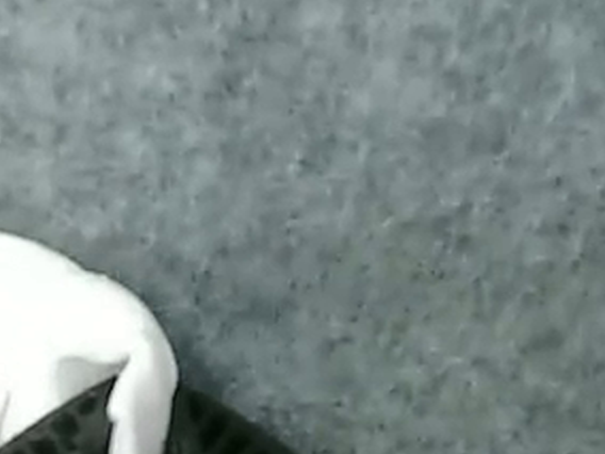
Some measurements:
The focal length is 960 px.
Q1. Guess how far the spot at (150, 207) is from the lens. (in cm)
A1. 11.8

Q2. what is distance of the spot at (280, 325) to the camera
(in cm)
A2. 12.3

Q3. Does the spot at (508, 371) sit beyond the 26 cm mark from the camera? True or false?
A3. false

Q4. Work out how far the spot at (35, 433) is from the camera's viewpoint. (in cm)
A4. 11.0

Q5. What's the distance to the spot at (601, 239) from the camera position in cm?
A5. 12.8

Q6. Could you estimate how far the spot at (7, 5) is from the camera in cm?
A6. 11.3

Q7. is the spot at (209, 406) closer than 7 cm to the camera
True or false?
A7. false

